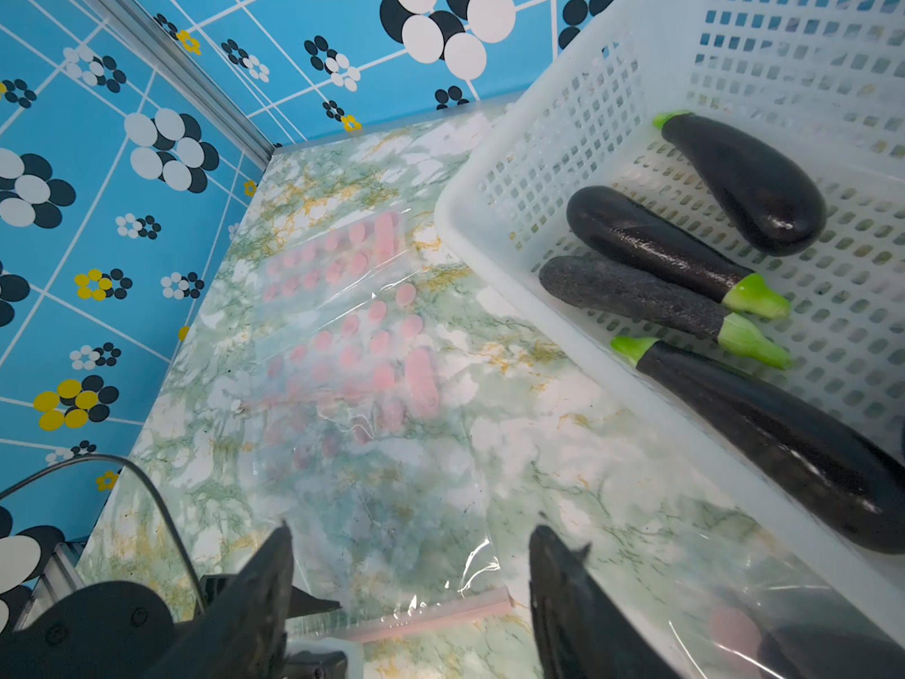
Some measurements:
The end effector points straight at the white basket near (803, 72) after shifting eleven inches right and five inches up.
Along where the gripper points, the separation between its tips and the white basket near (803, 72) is ten inches.
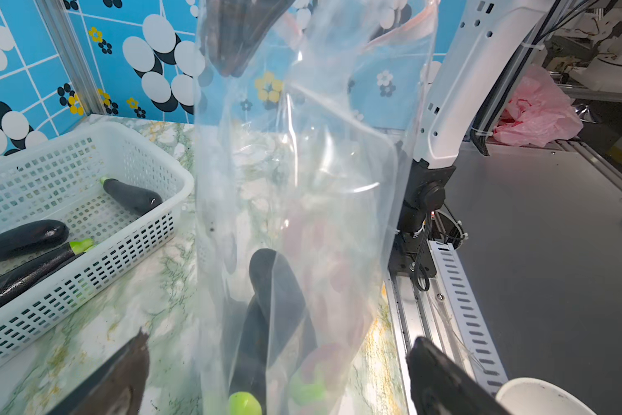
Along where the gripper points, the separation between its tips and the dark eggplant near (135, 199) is fourteen inches.
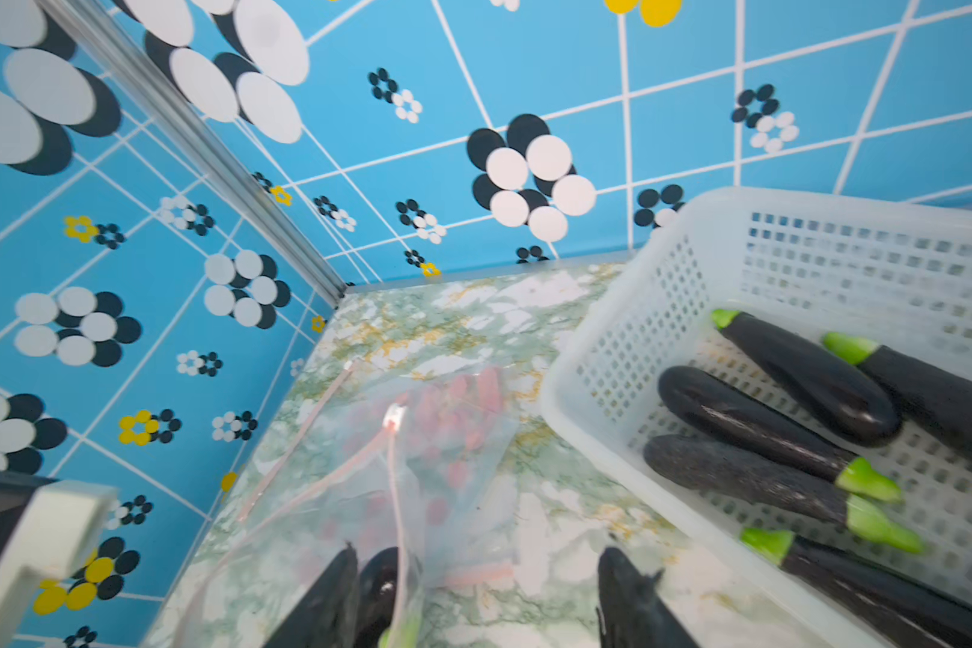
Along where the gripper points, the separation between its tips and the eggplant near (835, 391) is seven inches.
